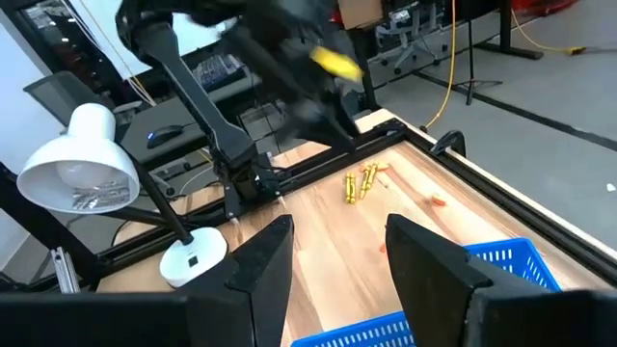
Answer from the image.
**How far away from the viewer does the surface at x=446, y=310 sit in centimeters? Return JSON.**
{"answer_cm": 6.7}

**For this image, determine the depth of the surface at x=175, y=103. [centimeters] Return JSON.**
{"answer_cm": 130.3}

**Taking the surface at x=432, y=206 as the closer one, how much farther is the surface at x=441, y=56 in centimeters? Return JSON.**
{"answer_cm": 253.0}

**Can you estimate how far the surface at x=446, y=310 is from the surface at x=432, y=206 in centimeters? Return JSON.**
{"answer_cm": 48.9}

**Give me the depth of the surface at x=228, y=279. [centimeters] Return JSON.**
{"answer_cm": 6.2}

